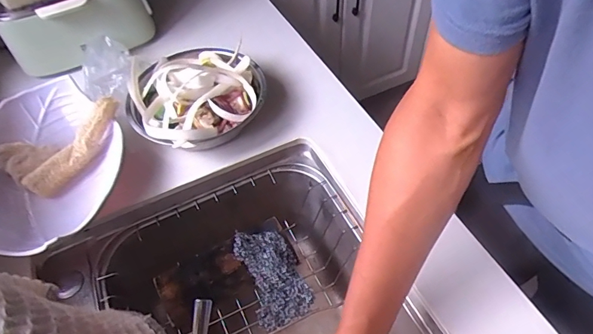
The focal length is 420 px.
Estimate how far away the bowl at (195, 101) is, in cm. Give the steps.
Endpoints: (126, 95), (265, 94)
Physical size ≈ 21.0 cm
Size in the image = √((265 - 126)² + (95 - 94)²) = 139 px
Distance from the camera = focal length · physical size / size in the image = 420 · 21.0 / 139 = 63.5 cm
